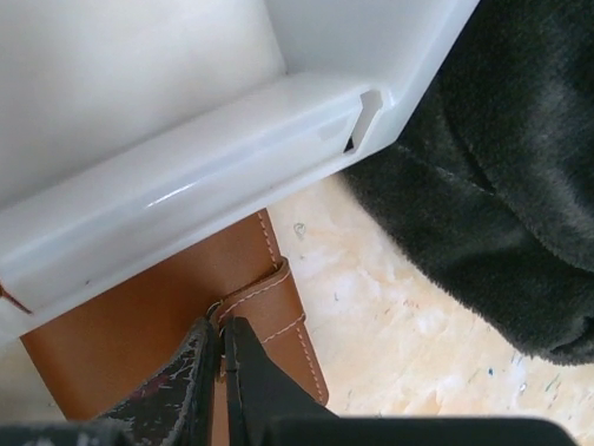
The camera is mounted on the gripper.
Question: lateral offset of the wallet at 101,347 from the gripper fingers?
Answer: left 3.4 cm

